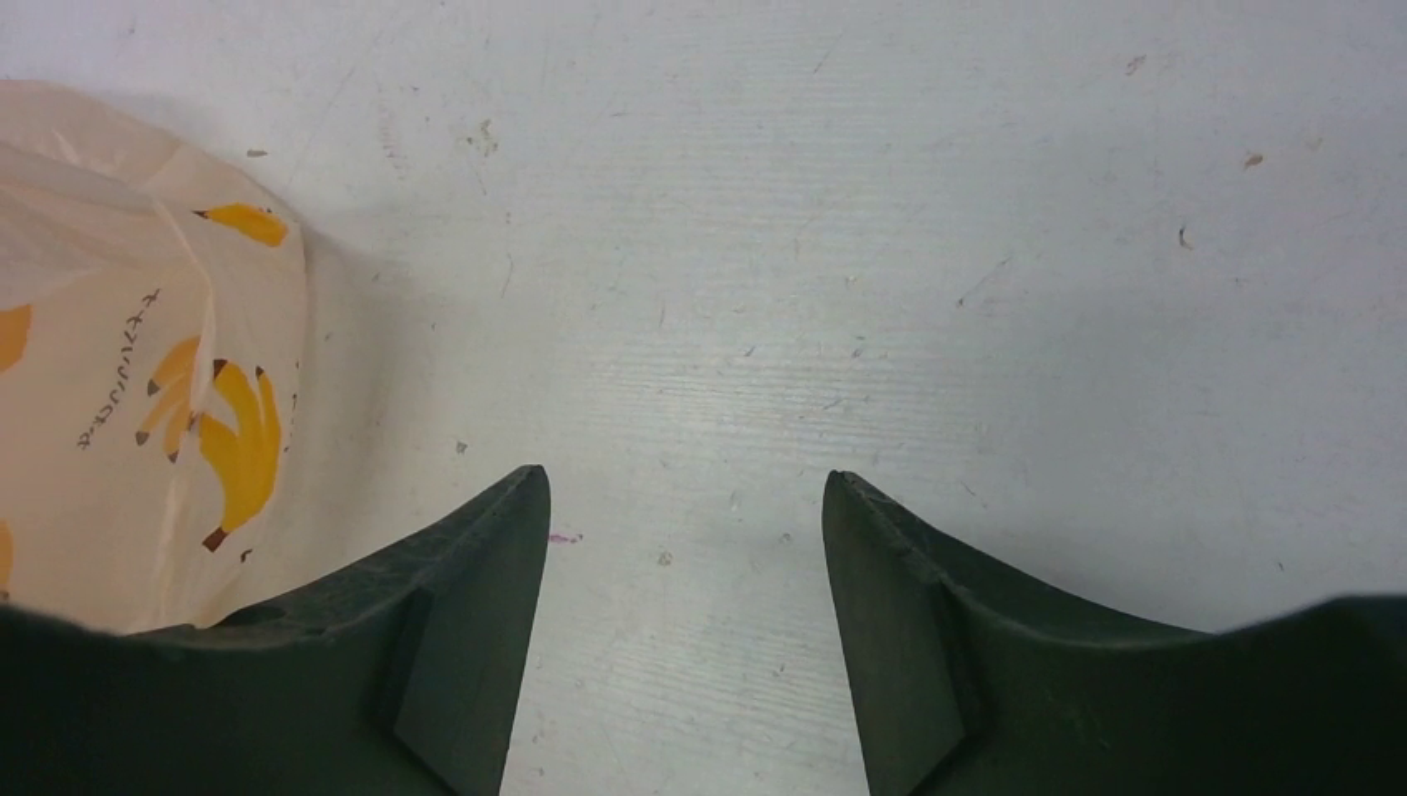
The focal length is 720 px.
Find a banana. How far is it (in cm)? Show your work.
Position in the image: (241, 451)
Endpoints: (237, 366), (243, 525)
Size in pixels = sqrt((243 - 237)^2 + (525 - 366)^2) = 159 px
True size ≈ 5.7 cm
Distance from the camera = focal length * true size / size in pixels = 720 * 5.7 / 159 = 25.8 cm
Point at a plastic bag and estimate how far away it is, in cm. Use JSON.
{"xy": [133, 567], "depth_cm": 23.4}
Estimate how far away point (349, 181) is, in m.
0.317
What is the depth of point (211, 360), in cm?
23.4
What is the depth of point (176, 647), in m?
0.041
